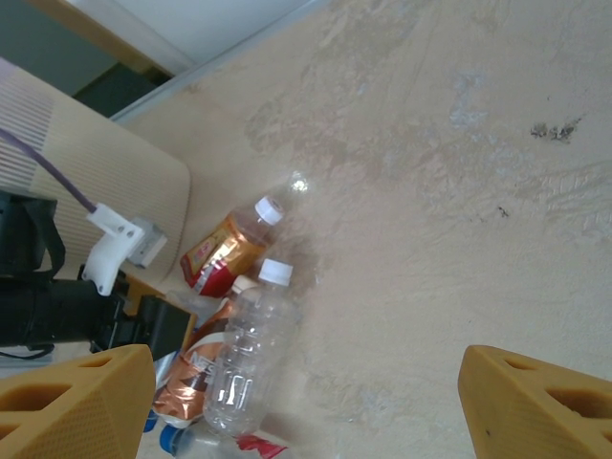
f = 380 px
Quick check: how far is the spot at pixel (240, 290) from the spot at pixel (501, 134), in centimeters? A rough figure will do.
29 centimeters
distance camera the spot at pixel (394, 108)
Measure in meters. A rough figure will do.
0.39 meters
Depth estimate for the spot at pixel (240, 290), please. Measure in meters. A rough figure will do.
0.40 meters
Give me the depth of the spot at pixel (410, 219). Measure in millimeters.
347 millimeters
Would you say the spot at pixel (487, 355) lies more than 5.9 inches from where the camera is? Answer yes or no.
no
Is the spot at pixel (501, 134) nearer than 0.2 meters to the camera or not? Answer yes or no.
no
